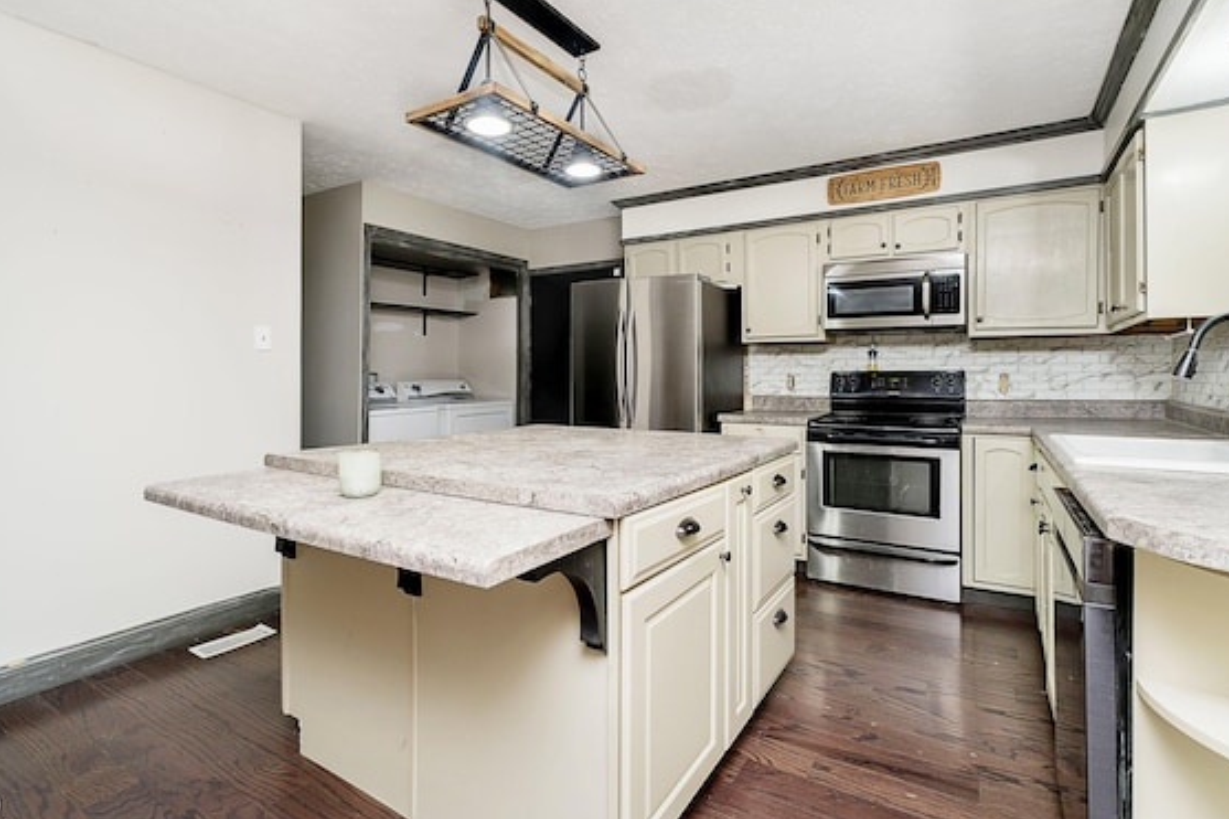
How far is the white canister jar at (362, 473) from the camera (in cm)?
136.5
